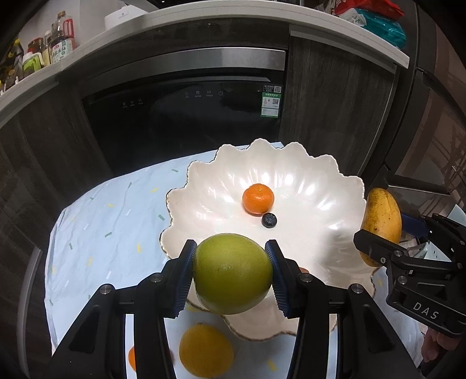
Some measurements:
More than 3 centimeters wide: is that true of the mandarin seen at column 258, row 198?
yes
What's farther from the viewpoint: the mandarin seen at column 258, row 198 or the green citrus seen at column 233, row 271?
the mandarin
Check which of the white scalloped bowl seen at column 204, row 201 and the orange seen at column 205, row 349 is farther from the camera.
the white scalloped bowl
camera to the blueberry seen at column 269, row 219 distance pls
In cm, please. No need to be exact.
24 centimeters
